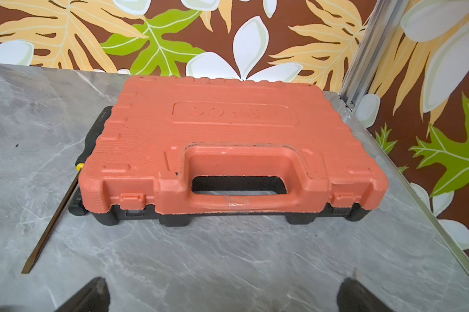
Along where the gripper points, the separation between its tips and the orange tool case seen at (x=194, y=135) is 15 cm.
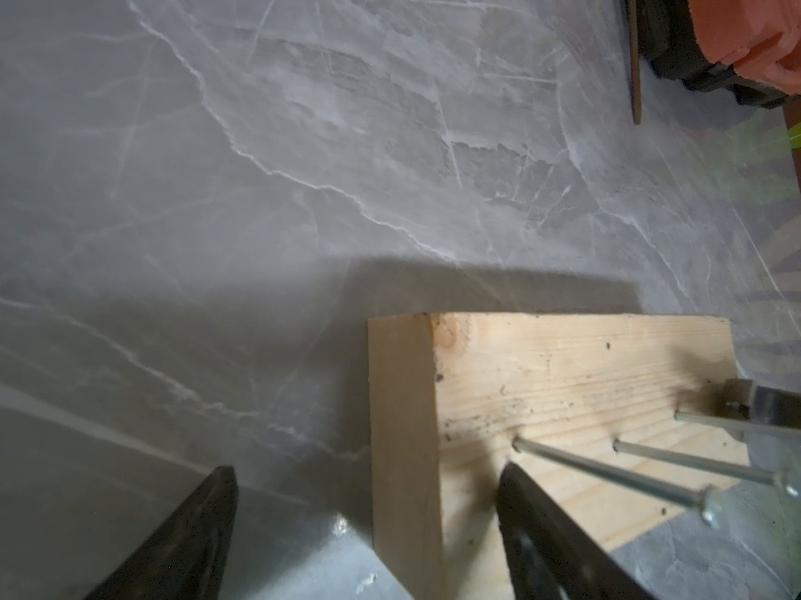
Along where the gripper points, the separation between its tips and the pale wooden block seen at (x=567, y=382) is 3 cm.
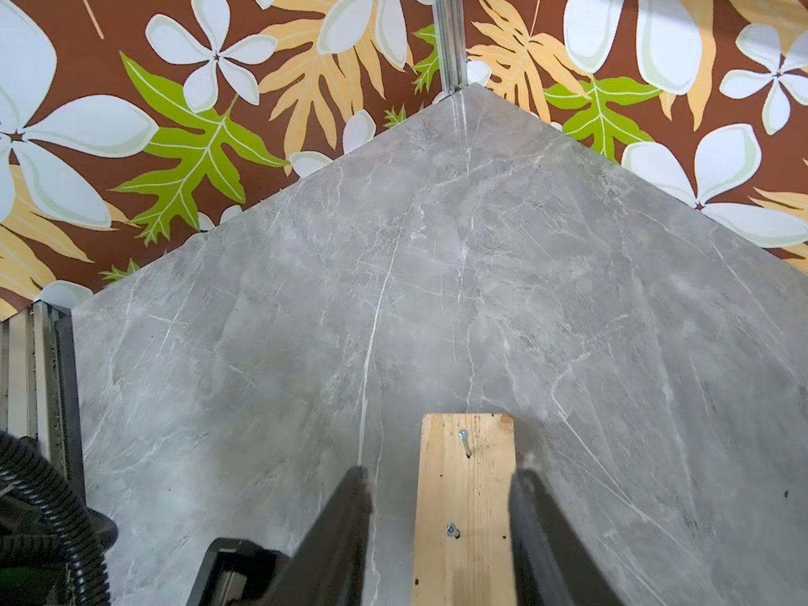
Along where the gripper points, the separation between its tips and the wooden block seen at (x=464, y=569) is 10 cm.
